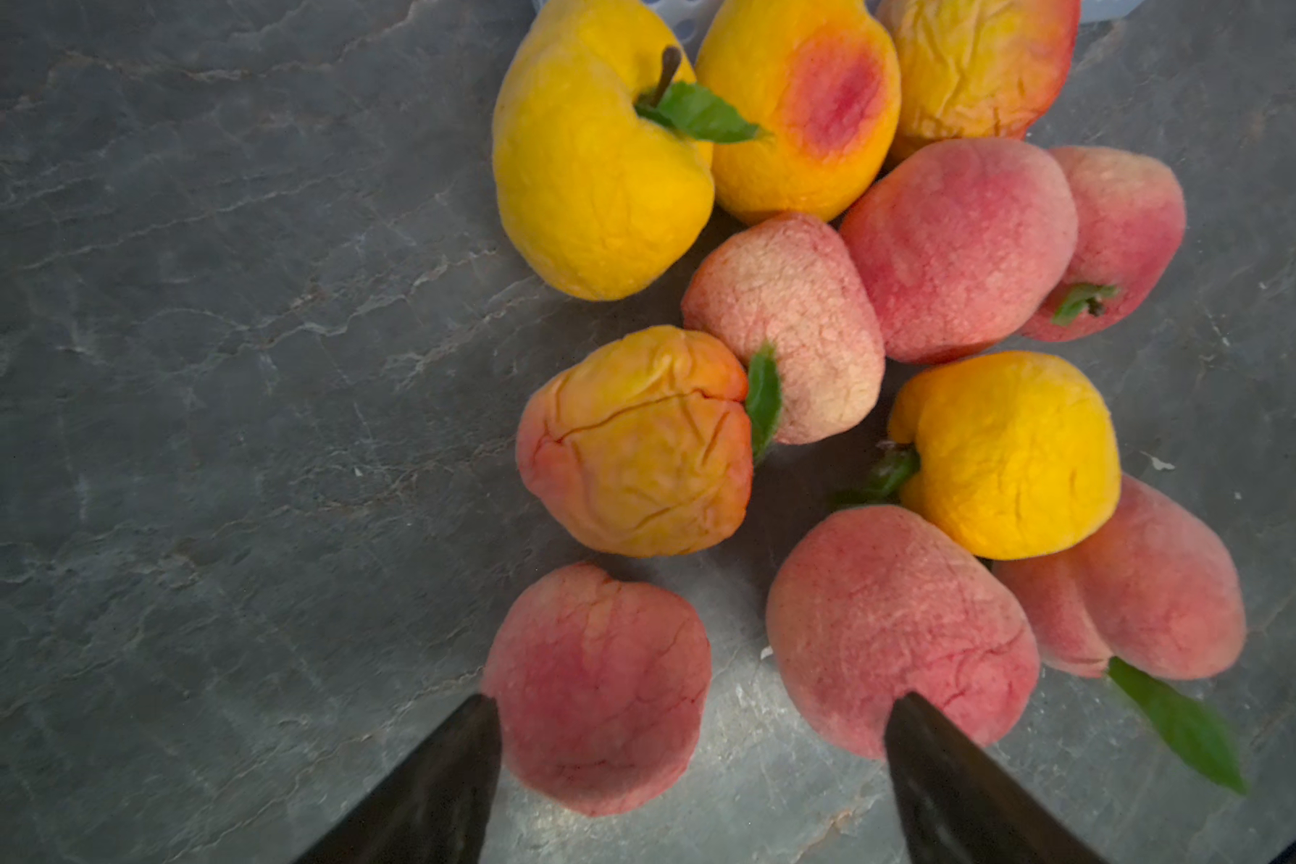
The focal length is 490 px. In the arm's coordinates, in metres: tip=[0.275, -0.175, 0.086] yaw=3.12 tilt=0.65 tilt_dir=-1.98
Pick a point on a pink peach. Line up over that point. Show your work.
Pink peach: at (598, 689)
Going straight down, the gripper lands at: (660, 667)
Offset right in the picture ≈ -0.016 m
Offset up in the picture ≈ -0.001 m
Picture right, in the arm's axes = (cos(yaw), sin(yaw)) = (cos(3.12), sin(3.12)) = (-1.000, 0.022)
Picture up, in the arm's axes = (-sin(yaw), cos(yaw)) = (-0.022, -1.000)
Move = offset right × picture right + offset up × picture up = -0.016 × (-1.000, 0.022) + (-0.001) × (-0.022, -1.000) = (0.016, 0.001) m
Goal = tip + move = (0.275, -0.175) + (0.016, 0.001) = (0.291, -0.174) m
Length of the move = √(0.016² + 0.001²) = 0.016 m
Lined up already (within 0.02 m)? 0.016 < 0.02, so yes
